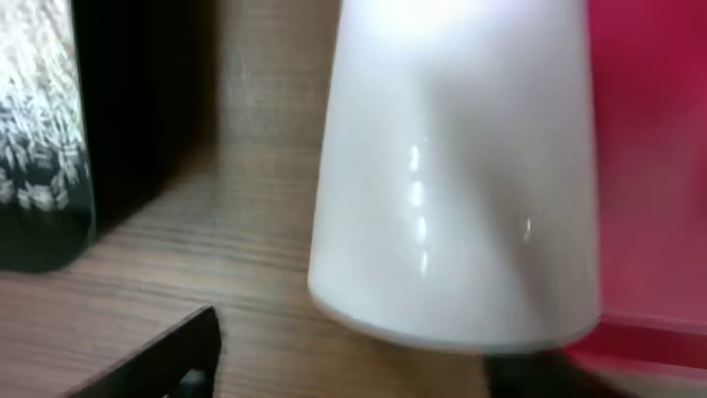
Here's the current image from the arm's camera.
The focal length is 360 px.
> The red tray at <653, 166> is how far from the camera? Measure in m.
0.129
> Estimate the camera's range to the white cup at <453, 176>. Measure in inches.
3.5
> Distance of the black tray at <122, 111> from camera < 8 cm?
No.
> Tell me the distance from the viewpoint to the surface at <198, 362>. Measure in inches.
3.2
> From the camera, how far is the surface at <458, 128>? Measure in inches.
3.5
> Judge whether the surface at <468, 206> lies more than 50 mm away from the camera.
Yes.
